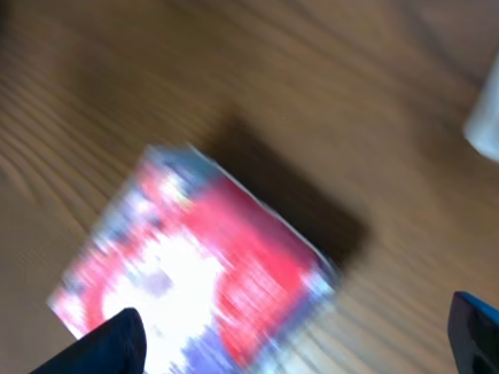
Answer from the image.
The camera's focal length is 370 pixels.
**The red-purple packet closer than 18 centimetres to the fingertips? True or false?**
True

